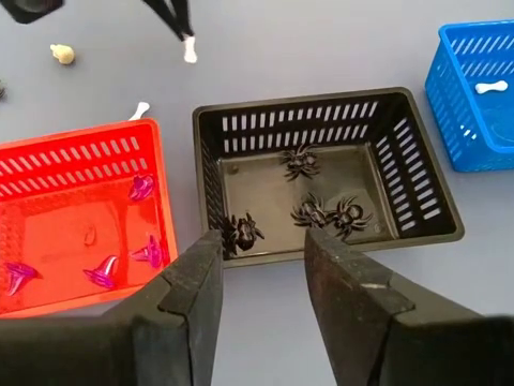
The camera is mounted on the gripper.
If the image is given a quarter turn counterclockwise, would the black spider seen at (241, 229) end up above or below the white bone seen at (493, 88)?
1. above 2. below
2. below

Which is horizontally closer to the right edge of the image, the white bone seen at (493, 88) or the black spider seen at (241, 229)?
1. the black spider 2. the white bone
2. the white bone

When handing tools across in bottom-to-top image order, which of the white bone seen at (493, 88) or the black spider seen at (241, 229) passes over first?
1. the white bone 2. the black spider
2. the black spider

